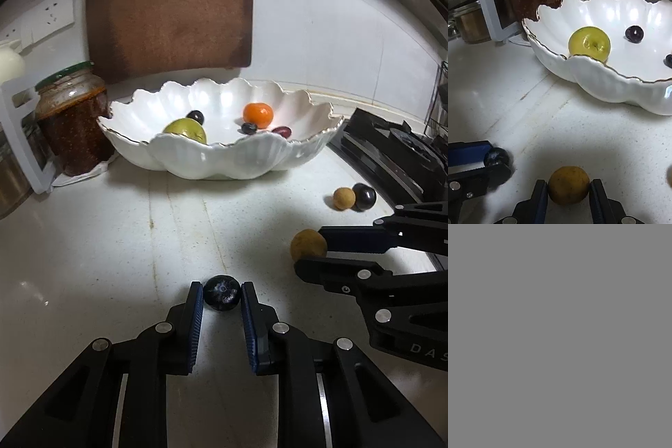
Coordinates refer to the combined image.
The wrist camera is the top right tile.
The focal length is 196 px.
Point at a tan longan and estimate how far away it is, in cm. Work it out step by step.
Position in the image: (568, 184)
Edge pixels: (548, 185), (589, 185)
Size in the image = 589 - 548 = 41 px
Real size: about 2.6 cm
Distance from the camera = focal length * real size / size in the image = 196 * 2.6 / 41 = 12.4 cm
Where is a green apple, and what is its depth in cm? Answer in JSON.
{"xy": [589, 44], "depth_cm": 19.2}
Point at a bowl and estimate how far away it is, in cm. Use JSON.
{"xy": [644, 95], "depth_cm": 12.5}
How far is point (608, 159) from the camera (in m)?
0.151
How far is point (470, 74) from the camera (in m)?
0.270
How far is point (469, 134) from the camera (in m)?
0.184
